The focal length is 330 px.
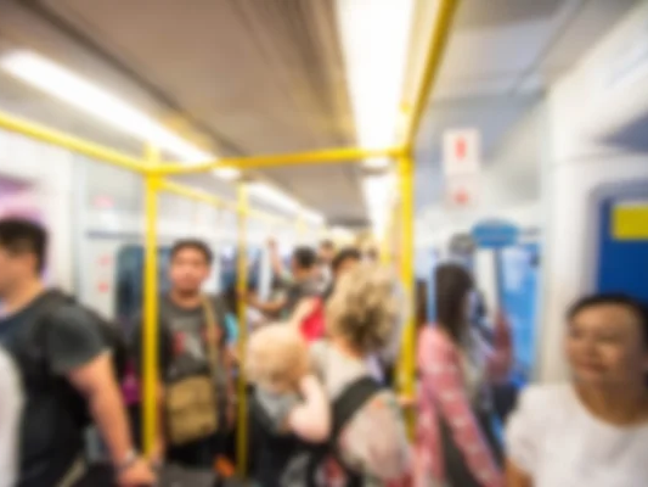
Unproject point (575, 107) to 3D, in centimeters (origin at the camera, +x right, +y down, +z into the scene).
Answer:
(48, -26, 67)

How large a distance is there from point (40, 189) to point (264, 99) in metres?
1.42

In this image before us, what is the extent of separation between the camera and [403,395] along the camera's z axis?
1.48m

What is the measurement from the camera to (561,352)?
2.16ft

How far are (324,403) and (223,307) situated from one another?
53.8 inches

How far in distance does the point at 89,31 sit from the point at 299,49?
903mm

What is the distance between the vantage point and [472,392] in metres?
1.43

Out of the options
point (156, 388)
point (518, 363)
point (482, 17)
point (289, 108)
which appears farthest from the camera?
point (289, 108)

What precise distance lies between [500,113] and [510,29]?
1.87ft

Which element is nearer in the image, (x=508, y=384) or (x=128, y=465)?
(x=508, y=384)

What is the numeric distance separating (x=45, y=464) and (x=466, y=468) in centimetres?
173

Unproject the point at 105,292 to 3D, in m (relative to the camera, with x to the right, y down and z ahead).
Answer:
(-1.65, 0.37, 2.42)

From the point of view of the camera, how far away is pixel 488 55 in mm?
1415

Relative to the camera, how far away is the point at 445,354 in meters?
1.49

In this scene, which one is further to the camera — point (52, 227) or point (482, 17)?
point (52, 227)

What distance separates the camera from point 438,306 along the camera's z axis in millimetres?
1564

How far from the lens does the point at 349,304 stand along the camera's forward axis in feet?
3.93

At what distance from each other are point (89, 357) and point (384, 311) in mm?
1177

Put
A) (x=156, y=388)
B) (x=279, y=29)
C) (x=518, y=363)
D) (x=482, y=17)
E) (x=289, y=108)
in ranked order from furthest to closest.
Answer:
(x=289, y=108), (x=156, y=388), (x=279, y=29), (x=482, y=17), (x=518, y=363)

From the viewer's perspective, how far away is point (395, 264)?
1.61 metres

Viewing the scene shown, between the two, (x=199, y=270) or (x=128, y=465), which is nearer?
(x=128, y=465)

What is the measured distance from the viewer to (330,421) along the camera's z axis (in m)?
1.03

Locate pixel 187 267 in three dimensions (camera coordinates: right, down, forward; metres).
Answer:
(-0.80, 0.14, 1.90)
